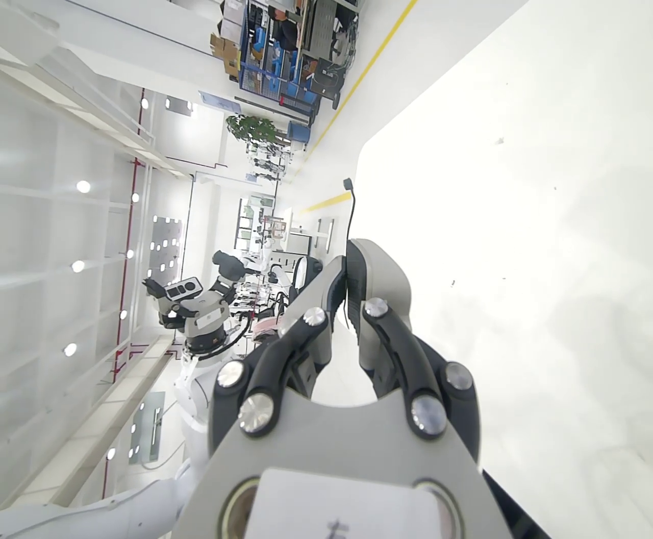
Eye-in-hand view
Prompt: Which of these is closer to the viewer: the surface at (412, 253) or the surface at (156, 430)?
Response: surface at (412, 253)

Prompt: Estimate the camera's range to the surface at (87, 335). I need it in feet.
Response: 16.1

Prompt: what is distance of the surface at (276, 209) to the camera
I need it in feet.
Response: 21.9

